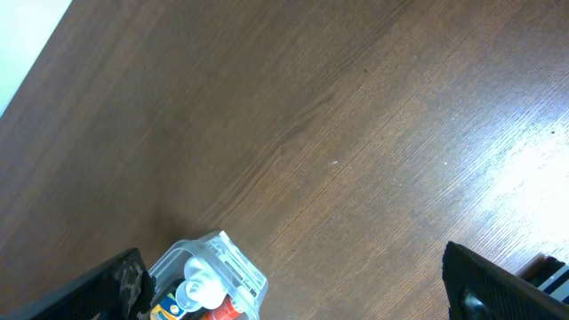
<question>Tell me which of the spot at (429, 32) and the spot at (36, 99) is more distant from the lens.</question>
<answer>For the spot at (429, 32) versus the spot at (36, 99), the deeper object is the spot at (36, 99).</answer>
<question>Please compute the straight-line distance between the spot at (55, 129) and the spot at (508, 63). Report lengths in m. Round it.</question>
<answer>A straight line from the spot at (55, 129) to the spot at (508, 63) would be 0.66m long.</answer>
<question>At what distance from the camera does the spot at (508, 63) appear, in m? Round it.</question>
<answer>By my estimate, the spot at (508, 63) is 0.34m from the camera.</answer>
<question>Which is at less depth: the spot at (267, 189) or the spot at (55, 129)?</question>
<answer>Of the two, the spot at (267, 189) and the spot at (55, 129), the one nearest the camera is the spot at (267, 189).</answer>
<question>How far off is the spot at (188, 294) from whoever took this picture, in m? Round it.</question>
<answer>The depth at the spot at (188, 294) is 0.36m.</answer>
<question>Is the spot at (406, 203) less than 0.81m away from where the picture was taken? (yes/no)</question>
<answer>Yes.</answer>
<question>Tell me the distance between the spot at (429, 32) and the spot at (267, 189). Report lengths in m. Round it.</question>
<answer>The real-world distance between the spot at (429, 32) and the spot at (267, 189) is approximately 0.29m.</answer>
